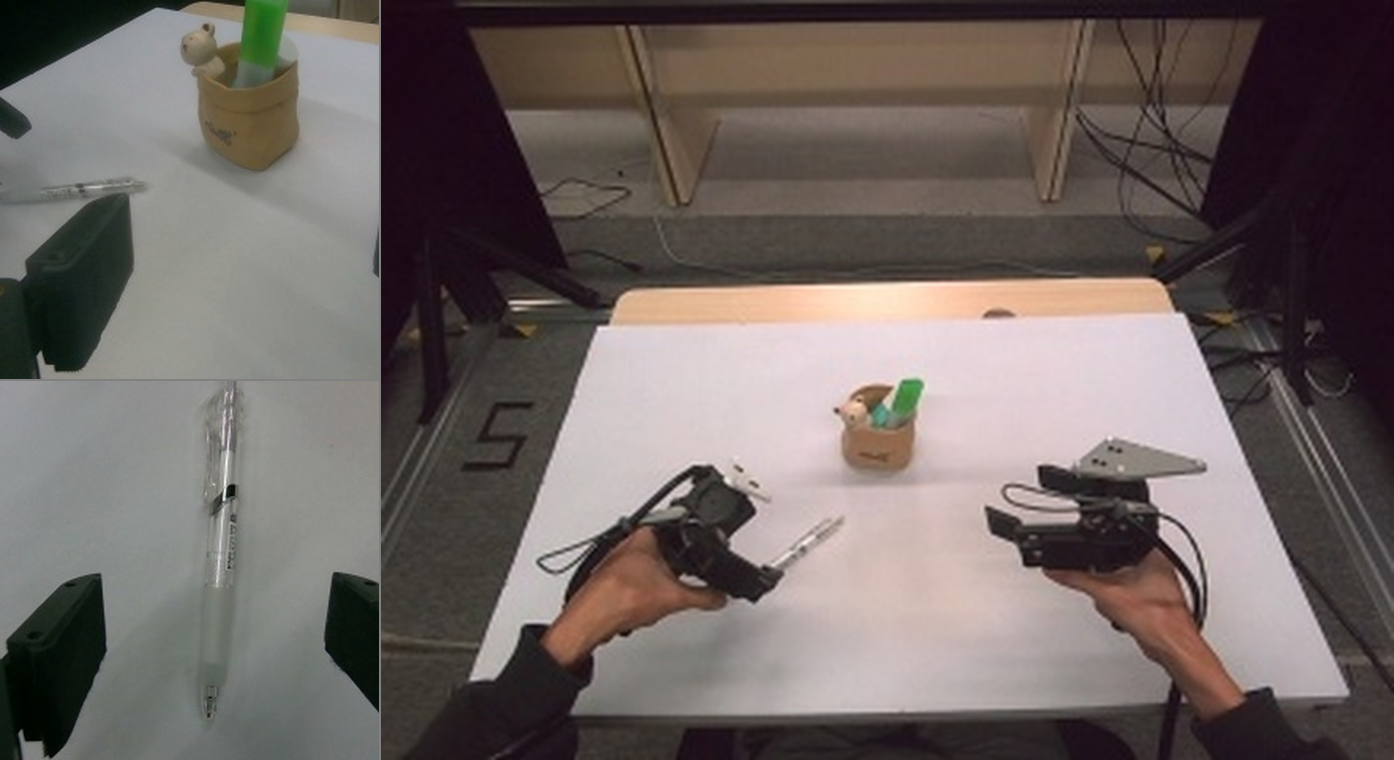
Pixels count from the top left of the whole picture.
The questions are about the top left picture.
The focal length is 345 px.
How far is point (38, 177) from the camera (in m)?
0.32
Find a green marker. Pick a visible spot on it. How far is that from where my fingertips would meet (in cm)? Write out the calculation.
Where the fingertips would meet: pixel (248, 210), depth ≈ 11.2 cm
Green marker: pixel (261, 39), depth ≈ 20.7 cm
Ahead = object depth - fingertip depth = 20.7 - 11.2 = 9.5 cm
Right of the fingertips ≈ 1.5 cm
Down from the fingertips ≈ -9.7 cm
Straight-line distance = √(ahead² + right² + down²) = √(9.5² + 1.5² + (-9.7)²) = 13.7 cm
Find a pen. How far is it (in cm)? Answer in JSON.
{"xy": [72, 190], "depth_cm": 29.2}
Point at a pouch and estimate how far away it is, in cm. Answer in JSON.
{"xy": [250, 119], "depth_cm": 24.6}
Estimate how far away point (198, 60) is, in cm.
24.6
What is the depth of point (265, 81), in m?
0.23
